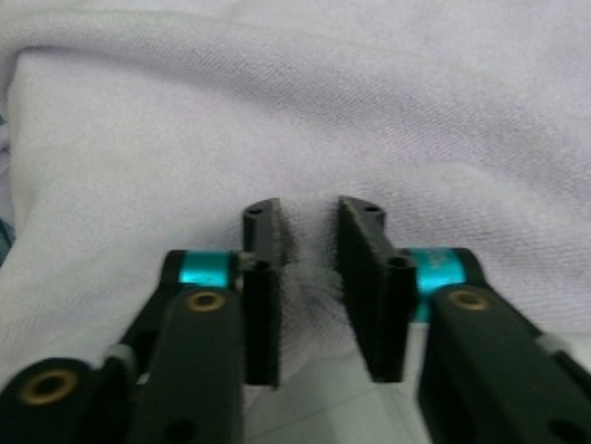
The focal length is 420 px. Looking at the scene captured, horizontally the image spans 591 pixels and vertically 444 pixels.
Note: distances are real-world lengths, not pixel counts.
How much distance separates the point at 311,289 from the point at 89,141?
0.282 ft

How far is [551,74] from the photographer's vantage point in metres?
0.168

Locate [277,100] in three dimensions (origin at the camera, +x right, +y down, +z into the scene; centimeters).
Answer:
(-0.6, -3.9, 13.4)

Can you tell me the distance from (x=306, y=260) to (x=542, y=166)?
71mm

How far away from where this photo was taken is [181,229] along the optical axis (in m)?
0.109

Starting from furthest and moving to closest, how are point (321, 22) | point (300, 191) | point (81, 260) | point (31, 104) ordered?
1. point (321, 22)
2. point (31, 104)
3. point (300, 191)
4. point (81, 260)

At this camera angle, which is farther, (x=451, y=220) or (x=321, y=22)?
(x=321, y=22)

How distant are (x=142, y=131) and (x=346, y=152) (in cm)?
6.6

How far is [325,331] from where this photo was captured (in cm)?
10.9

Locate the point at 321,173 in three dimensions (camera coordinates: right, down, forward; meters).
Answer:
(0.008, -0.014, 0.126)

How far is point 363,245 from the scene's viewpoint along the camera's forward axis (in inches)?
3.54

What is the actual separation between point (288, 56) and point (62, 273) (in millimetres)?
91

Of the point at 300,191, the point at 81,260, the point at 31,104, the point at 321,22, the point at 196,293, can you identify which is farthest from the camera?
the point at 321,22

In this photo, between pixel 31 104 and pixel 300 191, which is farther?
pixel 31 104

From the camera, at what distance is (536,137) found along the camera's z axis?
0.118m

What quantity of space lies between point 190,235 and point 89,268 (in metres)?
0.026

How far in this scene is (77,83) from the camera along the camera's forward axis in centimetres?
14.6

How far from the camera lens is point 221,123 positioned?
13.7 centimetres

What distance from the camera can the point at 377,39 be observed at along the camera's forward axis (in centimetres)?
16.7

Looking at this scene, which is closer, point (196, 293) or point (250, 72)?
point (196, 293)

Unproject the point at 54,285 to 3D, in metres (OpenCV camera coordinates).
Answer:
(-0.058, 0.015, 0.096)

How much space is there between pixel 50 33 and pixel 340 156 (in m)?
0.117

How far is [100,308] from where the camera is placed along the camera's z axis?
0.305 feet
